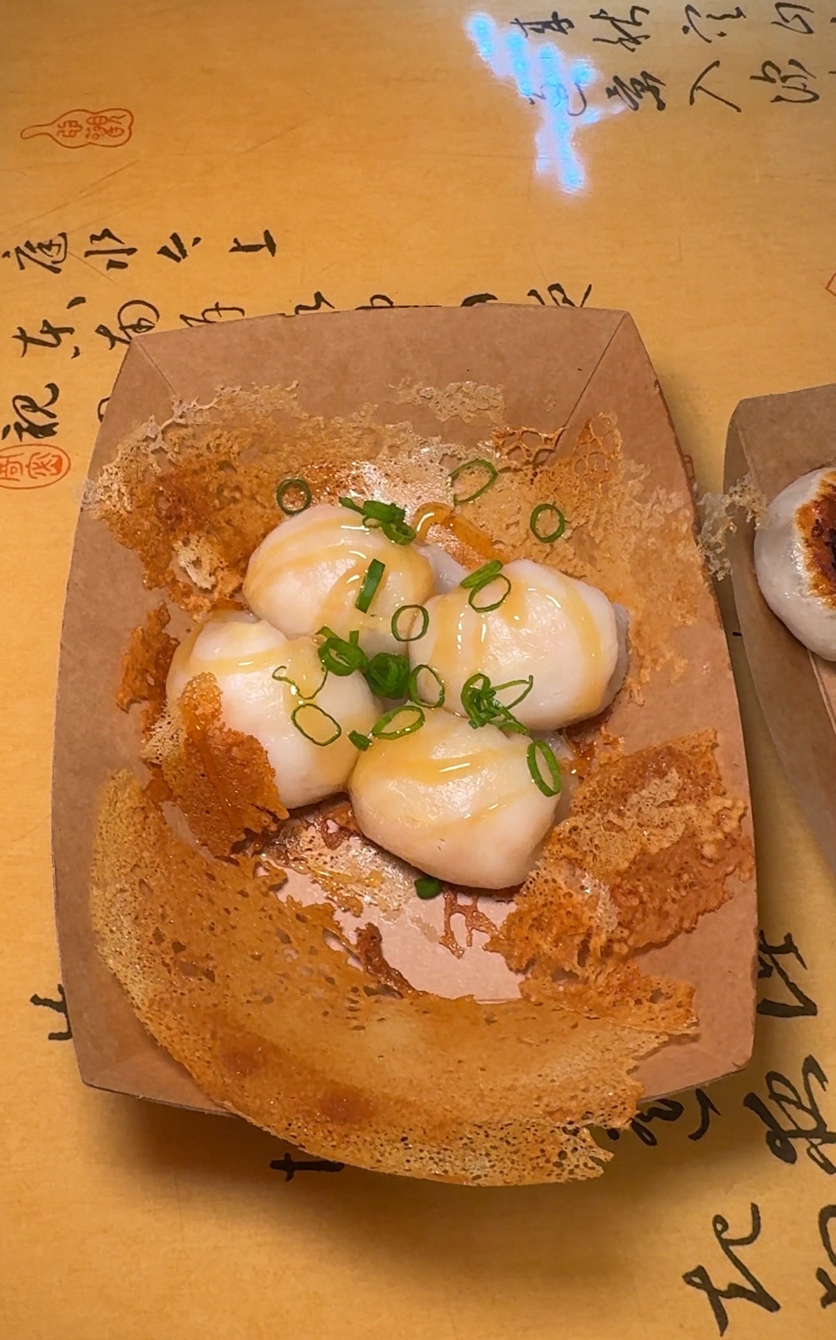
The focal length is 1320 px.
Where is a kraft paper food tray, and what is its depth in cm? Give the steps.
Location: (343, 385)
Endpoints: (215, 1109), (457, 311)
Span in pixels = sqrt((457 - 215)**2 + (1109 - 311)**2) = 834 px
True span ~ 18.1 cm
Depth = focal length * true span / span in pixels = 1320 * 18.1 / 834 = 28.6 cm
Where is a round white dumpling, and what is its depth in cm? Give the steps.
Location: (527, 645)
Endpoints: (415, 629), (624, 658)
Span in pixels = sqrt((624 - 415)**2 + (658 - 629)**2) = 211 px
True span ~ 4.5 cm
Depth = focal length * true span / span in pixels = 1320 * 4.5 / 211 = 28.2 cm
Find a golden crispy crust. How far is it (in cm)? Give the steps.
Location: (293, 957)
Endpoints: (357, 416), (453, 1177)
Span in pixels = sqrt((453 - 357)**2 + (1177 - 416)**2) = 767 px
True span ~ 16.0 cm
Depth = focal length * true span / span in pixels = 1320 * 16.0 / 767 = 27.5 cm
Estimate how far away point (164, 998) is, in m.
0.25
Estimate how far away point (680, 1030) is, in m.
0.25
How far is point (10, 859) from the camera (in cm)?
29.9
